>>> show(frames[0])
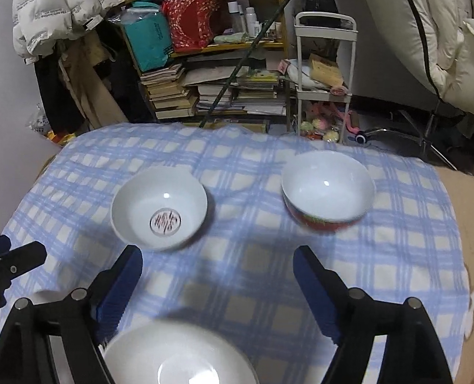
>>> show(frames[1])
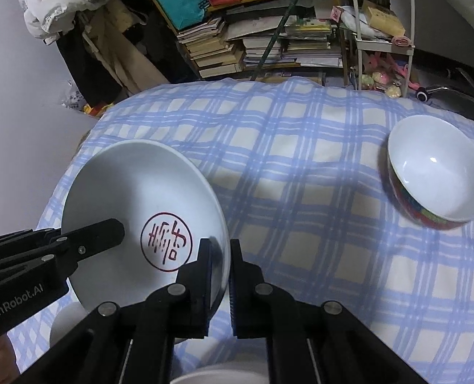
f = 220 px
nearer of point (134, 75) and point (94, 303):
point (94, 303)
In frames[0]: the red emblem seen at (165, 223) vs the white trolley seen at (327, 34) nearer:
the red emblem
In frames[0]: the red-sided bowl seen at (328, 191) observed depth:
27.7 cm
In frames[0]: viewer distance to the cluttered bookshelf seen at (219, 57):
82.3 cm
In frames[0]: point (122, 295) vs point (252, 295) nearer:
point (122, 295)
